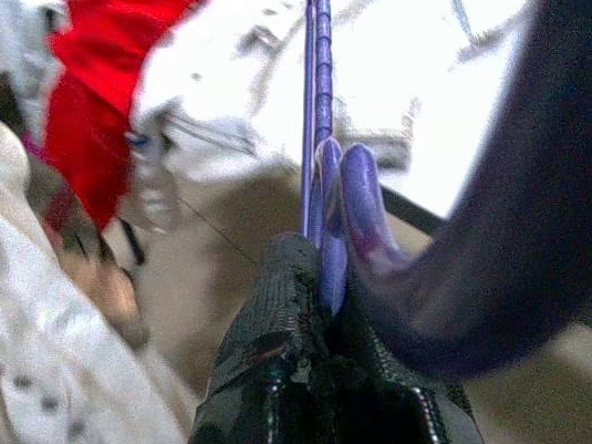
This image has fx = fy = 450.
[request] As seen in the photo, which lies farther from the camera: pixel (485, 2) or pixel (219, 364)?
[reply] pixel (485, 2)
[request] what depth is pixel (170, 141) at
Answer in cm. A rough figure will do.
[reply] 36
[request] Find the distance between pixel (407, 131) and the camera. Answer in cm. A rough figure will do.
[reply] 25
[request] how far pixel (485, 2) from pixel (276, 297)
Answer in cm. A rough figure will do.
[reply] 40
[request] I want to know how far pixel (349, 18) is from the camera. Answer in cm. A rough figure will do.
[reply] 32
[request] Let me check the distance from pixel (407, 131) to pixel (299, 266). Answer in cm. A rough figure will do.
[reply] 19
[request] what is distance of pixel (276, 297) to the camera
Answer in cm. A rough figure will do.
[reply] 7
